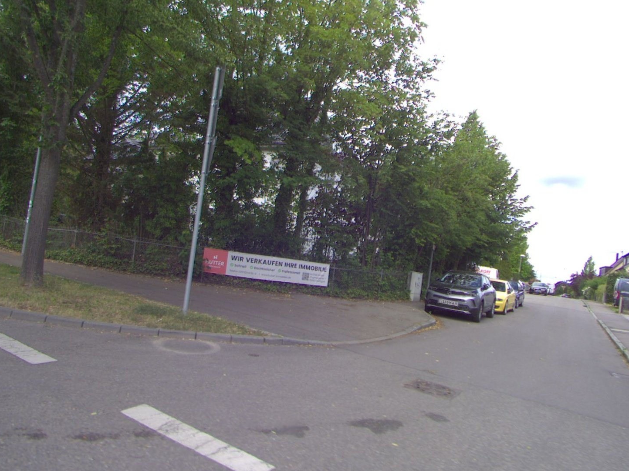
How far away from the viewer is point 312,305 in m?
11.5

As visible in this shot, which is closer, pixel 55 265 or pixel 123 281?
pixel 123 281

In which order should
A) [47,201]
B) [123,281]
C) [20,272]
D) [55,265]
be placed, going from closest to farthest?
[47,201] → [20,272] → [123,281] → [55,265]

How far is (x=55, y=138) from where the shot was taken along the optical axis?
25.4 ft

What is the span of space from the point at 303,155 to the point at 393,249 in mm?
6336

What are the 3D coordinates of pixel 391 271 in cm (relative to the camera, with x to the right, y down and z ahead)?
(284, 129, 1576)

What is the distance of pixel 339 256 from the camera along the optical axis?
14578mm

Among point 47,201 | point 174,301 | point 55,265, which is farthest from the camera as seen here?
point 55,265

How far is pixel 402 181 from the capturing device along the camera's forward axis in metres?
15.1

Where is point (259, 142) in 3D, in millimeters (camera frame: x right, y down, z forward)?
(-1621, -2632, 12839)

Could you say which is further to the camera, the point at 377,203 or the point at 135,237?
the point at 377,203

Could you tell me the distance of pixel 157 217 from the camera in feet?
43.5

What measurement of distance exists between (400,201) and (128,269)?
9439mm

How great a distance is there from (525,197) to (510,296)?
5821mm

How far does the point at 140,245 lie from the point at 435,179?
1091 centimetres

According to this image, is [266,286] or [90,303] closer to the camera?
[90,303]

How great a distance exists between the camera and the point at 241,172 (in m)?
11.7

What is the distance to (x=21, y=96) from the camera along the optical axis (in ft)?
47.3

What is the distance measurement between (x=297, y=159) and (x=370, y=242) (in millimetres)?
5334

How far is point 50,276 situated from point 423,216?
1163cm

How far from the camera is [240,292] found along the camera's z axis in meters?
12.1

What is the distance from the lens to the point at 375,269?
1595cm

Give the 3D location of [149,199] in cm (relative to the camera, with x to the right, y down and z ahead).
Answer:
(-500, -105, 1325)
